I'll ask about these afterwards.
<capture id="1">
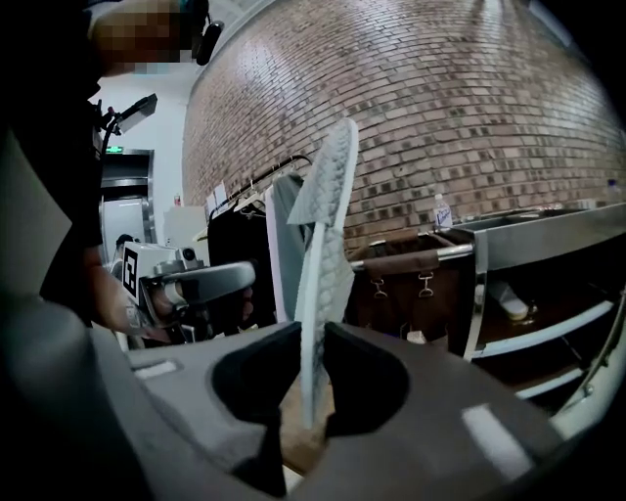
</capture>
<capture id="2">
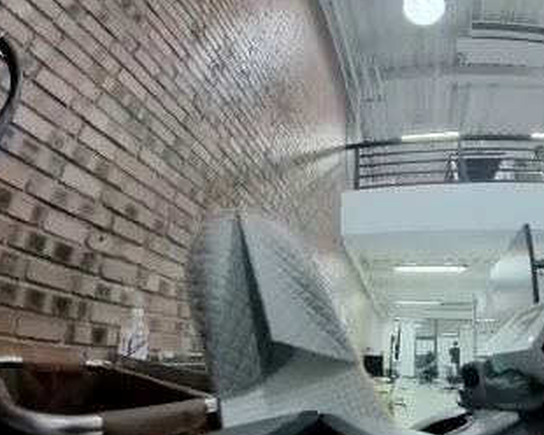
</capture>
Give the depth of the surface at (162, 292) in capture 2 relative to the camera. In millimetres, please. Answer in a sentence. The distance from the camera to the surface at (162, 292) in capture 2 is 824 millimeters.
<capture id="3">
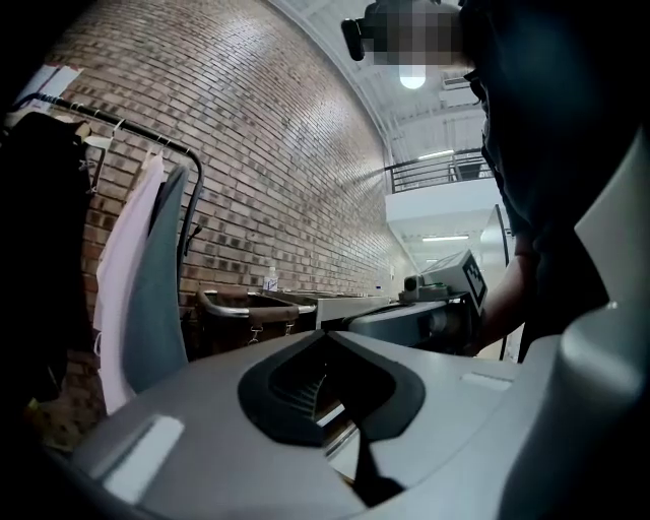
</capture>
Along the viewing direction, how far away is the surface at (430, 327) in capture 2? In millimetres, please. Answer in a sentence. The z-distance from the camera to the surface at (430, 327) in capture 2 is 4364 millimeters.
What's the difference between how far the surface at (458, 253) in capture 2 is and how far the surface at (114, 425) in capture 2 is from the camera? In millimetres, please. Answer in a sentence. Relative to the camera, the surface at (458, 253) in capture 2 is deeper than the surface at (114, 425) in capture 2 by 2878 millimeters.
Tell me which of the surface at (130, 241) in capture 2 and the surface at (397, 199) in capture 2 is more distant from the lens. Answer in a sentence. Comparing how far the surface at (130, 241) in capture 2 and the surface at (397, 199) in capture 2 are from the camera, the farther is the surface at (397, 199) in capture 2.
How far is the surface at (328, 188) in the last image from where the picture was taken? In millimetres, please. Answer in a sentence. The distance between the lens and the surface at (328, 188) in the last image is 1378 millimeters.
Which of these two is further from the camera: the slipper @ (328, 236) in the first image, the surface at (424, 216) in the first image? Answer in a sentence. Of the pair the slipper @ (328, 236) in the first image and the surface at (424, 216) in the first image, the one farther out is the surface at (424, 216) in the first image.
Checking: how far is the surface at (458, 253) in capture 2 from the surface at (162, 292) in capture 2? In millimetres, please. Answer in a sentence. Measured point to point, the surface at (458, 253) in capture 2 and the surface at (162, 292) in capture 2 are 3681 millimeters apart.
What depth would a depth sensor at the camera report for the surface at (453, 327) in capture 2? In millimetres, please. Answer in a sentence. From the look of it, the surface at (453, 327) in capture 2 is 4180 millimeters from the camera.
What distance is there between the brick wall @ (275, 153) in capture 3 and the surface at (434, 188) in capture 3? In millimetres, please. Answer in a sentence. The direct distance between the brick wall @ (275, 153) in capture 3 and the surface at (434, 188) in capture 3 works out to 2863 millimeters.
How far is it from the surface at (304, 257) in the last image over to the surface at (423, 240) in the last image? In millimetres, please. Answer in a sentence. Between the surface at (304, 257) in the last image and the surface at (423, 240) in the last image, the distance is 3721 millimeters.
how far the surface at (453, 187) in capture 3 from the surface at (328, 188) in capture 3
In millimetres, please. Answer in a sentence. Going straight from the surface at (453, 187) in capture 3 to the surface at (328, 188) in capture 3 covers 2519 millimeters.
